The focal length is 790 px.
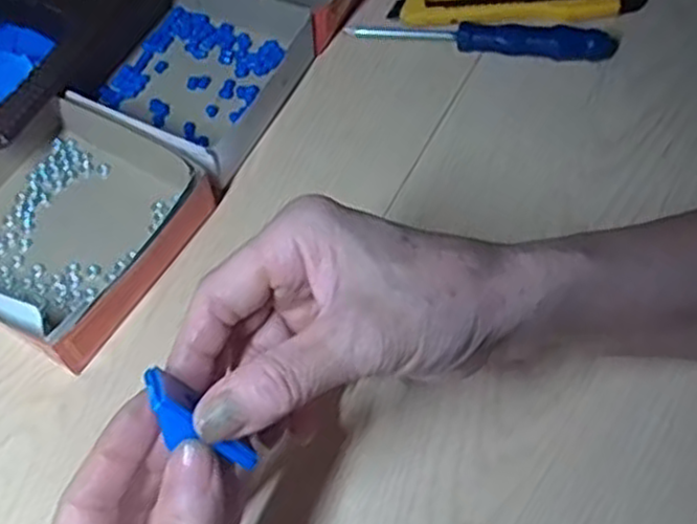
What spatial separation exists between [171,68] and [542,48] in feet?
0.740

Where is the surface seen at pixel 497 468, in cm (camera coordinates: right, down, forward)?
(6.8, 9.4, 36.2)

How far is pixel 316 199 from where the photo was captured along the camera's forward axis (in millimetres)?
300

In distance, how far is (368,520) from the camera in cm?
35.0

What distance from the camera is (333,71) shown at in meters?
0.480

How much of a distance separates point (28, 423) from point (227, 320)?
138mm

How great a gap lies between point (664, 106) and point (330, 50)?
204 mm

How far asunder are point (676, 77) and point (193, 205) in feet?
0.990

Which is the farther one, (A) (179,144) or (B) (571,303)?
(A) (179,144)

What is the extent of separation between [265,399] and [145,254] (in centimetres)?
14.2

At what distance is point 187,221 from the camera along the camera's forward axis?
395 millimetres

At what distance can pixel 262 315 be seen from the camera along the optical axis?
1.065ft

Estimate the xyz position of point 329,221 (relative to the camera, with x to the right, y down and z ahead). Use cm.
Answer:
(-0.7, -1.5, 29.3)

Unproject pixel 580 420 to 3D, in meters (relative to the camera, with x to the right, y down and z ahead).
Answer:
(0.109, 0.074, 0.372)

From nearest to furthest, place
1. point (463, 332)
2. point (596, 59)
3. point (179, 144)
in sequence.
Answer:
point (463, 332) < point (179, 144) < point (596, 59)

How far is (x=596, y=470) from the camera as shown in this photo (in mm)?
363

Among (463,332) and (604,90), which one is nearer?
(463,332)

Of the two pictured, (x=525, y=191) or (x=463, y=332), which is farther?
(x=525, y=191)

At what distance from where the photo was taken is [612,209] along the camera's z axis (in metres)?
0.434

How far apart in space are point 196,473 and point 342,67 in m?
0.290

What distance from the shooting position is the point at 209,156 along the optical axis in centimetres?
41.3

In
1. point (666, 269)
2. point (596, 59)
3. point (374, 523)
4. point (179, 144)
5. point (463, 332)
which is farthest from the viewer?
point (596, 59)

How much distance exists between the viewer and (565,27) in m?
0.465
